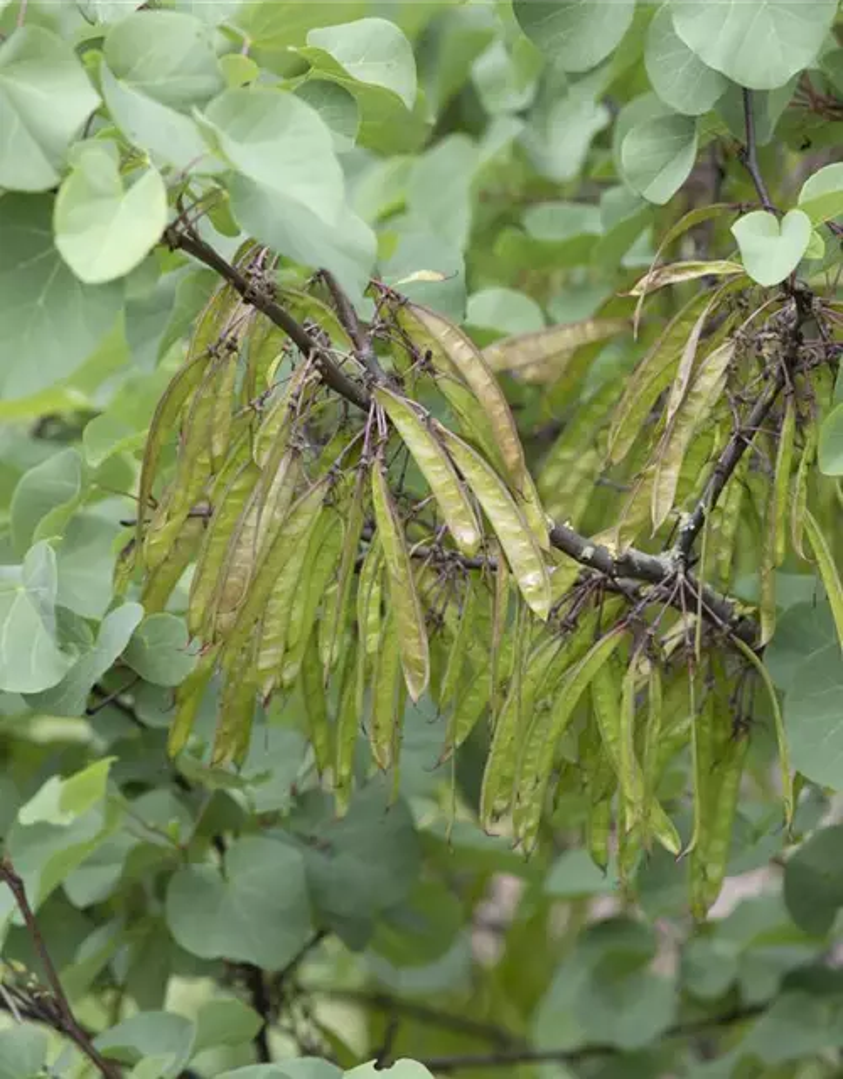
The green leaf at (356, 858): how wide in m?
=> About 0.071 m
For my depth test, please say which of the green leaf at (356, 858) and the flat seed pod at (402, 589) is the farther object.
=> The green leaf
How long is the flat seed pod at (402, 589) in m?
=> About 0.084 m
How wide is the heart-shaped leaf at (243, 906), for grasping purposes in m?
=> About 0.062 m
The green leaf at (356, 858) and the heart-shaped leaf at (243, 906): distance in m?
=> About 0.092 m
